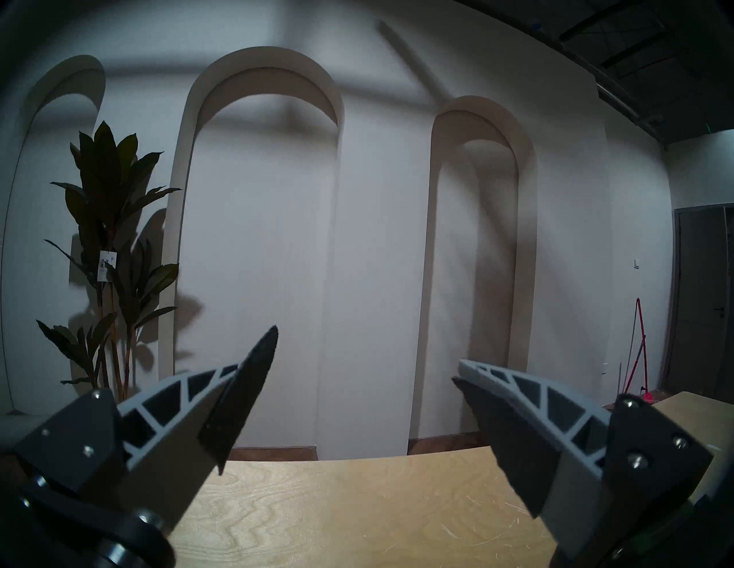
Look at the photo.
(1) What's the depth to the surface at (424, 360)?
[A] 647 centimetres [B] 334 centimetres [C] 173 centimetres [D] 89 centimetres
Solution: [C] 173 centimetres
(2) i need the depth for the surface at (308, 335)
[A] 52 centimetres [B] 155 centimetres [C] 89 centimetres
Solution: [B] 155 centimetres
(3) Which sits further from the lens, the surface at (601, 99) or the surface at (428, 130)?
[A] the surface at (428, 130) [B] the surface at (601, 99)
Solution: [B] the surface at (601, 99)
(4) How far apart, point to point, are the surface at (428, 130) and the surface at (360, 131)?
[A] 40 centimetres [B] 27 centimetres [C] 18 centimetres
Solution: [A] 40 centimetres
(5) Distance of the surface at (308, 335) relative to the surface at (424, 210)?
[A] 94 centimetres [B] 43 centimetres
Solution: [A] 94 centimetres
(6) What distance is the surface at (360, 131) from the camera at?
[A] 541 centimetres [B] 276 centimetres [C] 141 centimetres [D] 1062 centimetres
Solution: [C] 141 centimetres
(7) depth from camera for the surface at (535, 73)
[A] 429 centimetres [B] 271 centimetres [C] 172 centimetres
Solution: [C] 172 centimetres
